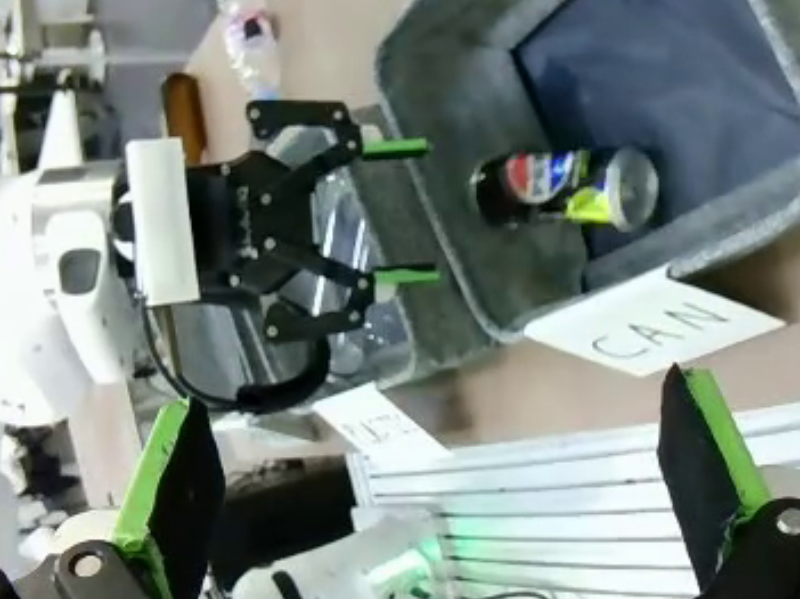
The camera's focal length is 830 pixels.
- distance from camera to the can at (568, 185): 49 centimetres
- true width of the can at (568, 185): 4 centimetres
